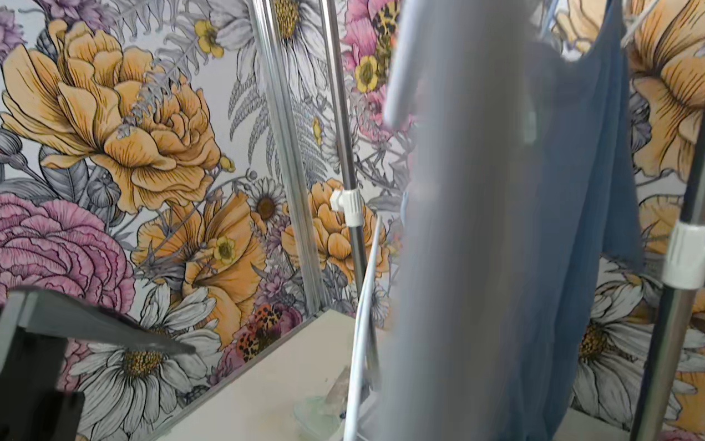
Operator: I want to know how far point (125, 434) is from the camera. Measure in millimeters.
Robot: 702 millimeters
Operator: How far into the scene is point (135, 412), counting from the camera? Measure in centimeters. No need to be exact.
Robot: 71 centimeters
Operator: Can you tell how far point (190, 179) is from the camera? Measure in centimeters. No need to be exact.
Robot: 74 centimeters
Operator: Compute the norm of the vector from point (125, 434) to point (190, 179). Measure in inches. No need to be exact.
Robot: 19 inches
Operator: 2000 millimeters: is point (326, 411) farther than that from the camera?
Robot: no
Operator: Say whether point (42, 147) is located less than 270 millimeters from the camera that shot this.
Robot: no
